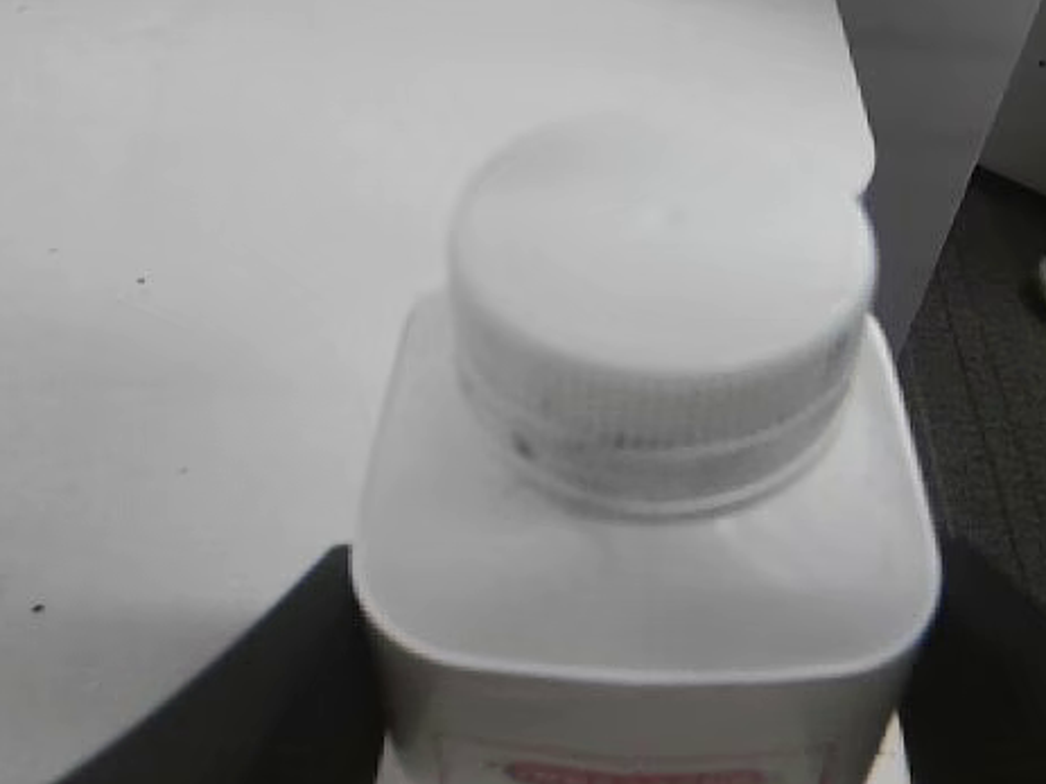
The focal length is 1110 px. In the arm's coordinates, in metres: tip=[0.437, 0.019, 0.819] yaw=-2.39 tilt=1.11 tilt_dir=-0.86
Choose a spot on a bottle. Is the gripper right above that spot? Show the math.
Bottle: pixel (647, 631)
Spot straight below the gripper: (649, 630)
Offset right in the image ≈ -0.002 m
Offset up in the image ≈ -0.009 m
Image right, in the arm's axes = (cos(yaw), sin(yaw)) = (cos(-2.39), sin(-2.39)) = (-0.731, -0.683)
Image up, in the arm's axes = (-sin(yaw), cos(yaw)) = (0.683, -0.731)
Move = offset right × image right + offset up × image up = -0.002 × (-0.731, -0.683) + (-0.009) × (0.683, -0.731) = (-0.005, 0.008) m
New position = tip + move = (0.437, 0.019) + (-0.005, 0.008) = (0.432, 0.027) m
Distance to move = √((-0.005)² + 0.008²) = 0.009 m
Lined up (within 0.02 m)? 0.009 < 0.02, so yes
